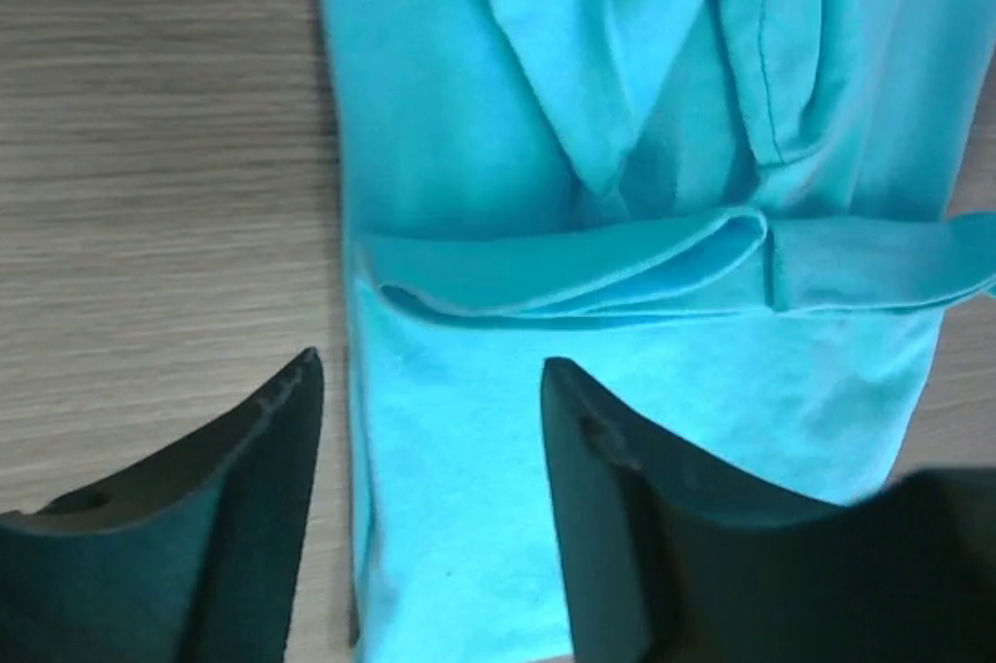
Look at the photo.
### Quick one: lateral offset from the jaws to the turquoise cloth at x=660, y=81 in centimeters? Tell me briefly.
Best guess: 5.8 cm right.

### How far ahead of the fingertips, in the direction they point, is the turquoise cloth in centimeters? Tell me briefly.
Around 7.7 cm forward.

